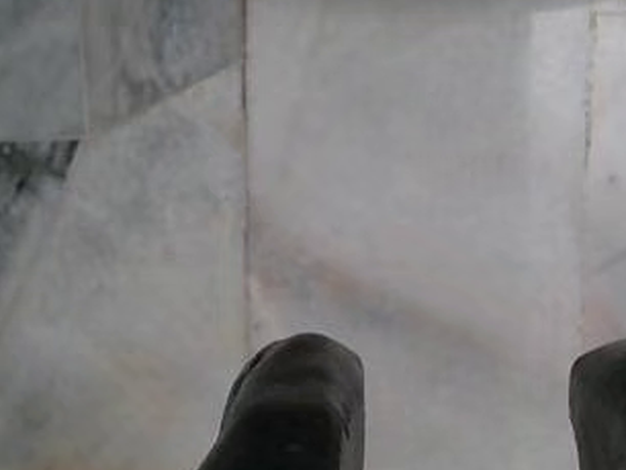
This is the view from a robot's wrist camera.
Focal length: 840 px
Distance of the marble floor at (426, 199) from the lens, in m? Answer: 0.636
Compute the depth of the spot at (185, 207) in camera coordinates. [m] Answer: 0.702
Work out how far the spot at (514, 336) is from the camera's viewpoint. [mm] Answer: 620
